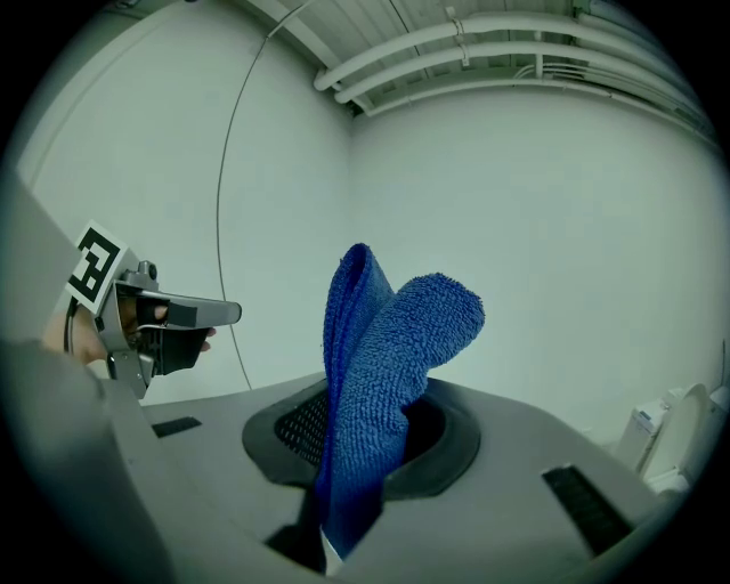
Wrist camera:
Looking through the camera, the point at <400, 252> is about 99.3 centimetres away.
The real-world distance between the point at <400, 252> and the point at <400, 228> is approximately 14.8 centimetres.
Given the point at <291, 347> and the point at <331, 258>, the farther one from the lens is the point at <331, 258>.
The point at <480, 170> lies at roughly 74.3 centimetres from the camera.
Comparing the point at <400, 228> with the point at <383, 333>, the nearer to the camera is the point at <383, 333>.
